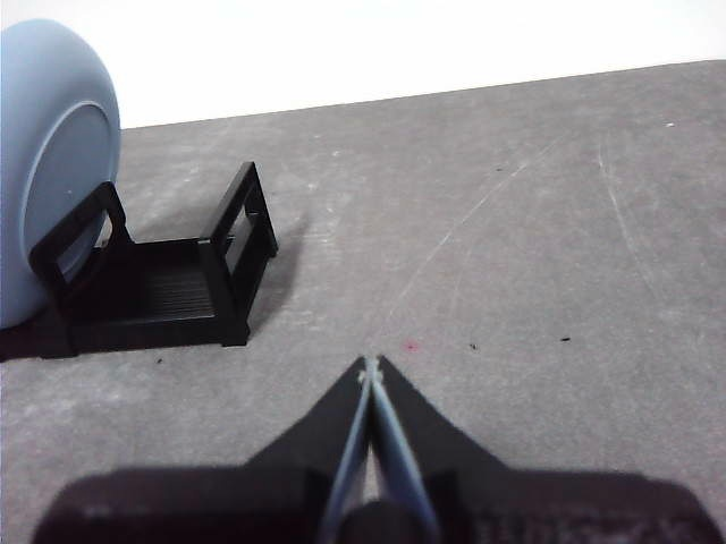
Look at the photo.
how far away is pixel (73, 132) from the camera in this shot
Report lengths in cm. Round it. 31 centimetres
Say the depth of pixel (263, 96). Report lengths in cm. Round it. 76 centimetres
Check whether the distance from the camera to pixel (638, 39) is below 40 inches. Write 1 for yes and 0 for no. 1
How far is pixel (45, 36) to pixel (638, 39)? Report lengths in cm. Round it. 71 centimetres
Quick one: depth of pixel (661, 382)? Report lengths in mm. 263 millimetres
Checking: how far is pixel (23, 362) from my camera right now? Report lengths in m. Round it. 0.34 metres
